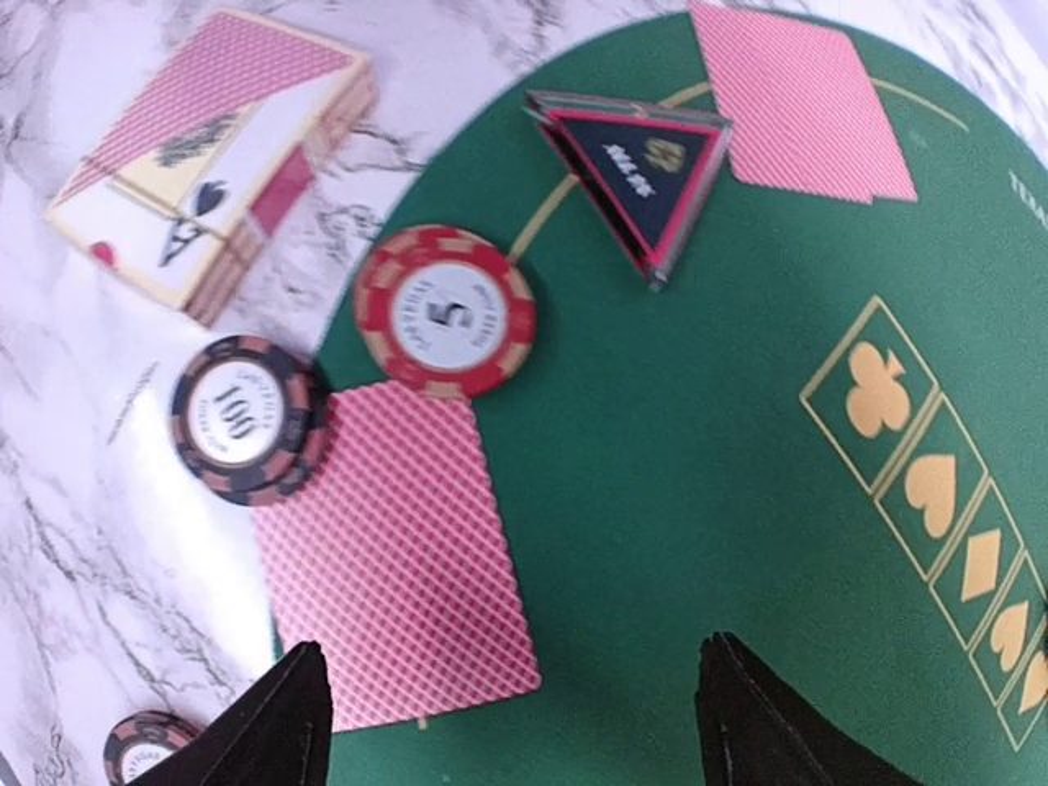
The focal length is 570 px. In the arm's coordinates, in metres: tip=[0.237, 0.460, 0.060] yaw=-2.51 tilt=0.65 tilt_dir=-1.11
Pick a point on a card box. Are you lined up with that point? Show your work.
Card box: at (215, 148)
Where the gripper would land if lowered vertically: (492, 622)
Error right in the image: about -0.078 m
Error up in the image: about 0.124 m
Image right, in the arm's axes = (cos(yaw), sin(yaw)) = (cos(-2.51), sin(-2.51)) = (-0.807, -0.590)
Image up, in the arm's axes = (-sin(yaw), cos(yaw)) = (0.590, -0.807)
Move = error right * image right + error up * image up = -0.078 * (-0.807, -0.590) + 0.124 * (0.590, -0.807) = (0.136, -0.054) m
Goal = tip + move = (0.237, 0.460) + (0.136, -0.054) = (0.373, 0.406) m
Length of the move = sqrt(0.136^2 + (-0.054)^2) = 0.146 m
Lined up (within 0.02 m)? 0.146 >= 0.02, so no
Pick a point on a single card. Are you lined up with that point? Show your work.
Single card: at (395, 559)
Where the gripper would land if lowered vertically: (492, 622)
Error right in the image: about -0.025 m
Error up in the image: about 0.017 m
Image right, in the arm's axes = (cos(yaw), sin(yaw)) = (cos(-2.51), sin(-2.51)) = (-0.807, -0.590)
Image up, in the arm's axes = (-sin(yaw), cos(yaw)) = (0.590, -0.807)
Move = error right * image right + error up * image up = -0.025 * (-0.807, -0.590) + 0.017 * (0.590, -0.807) = (0.030, 0.001) m
Goal = tip + move = (0.237, 0.460) + (0.030, 0.001) = (0.267, 0.461) m
Length of the move = sqrt(0.030^2 + 0.001^2) = 0.030 m
Lined up (within 0.02 m)? 0.030 >= 0.02, so no
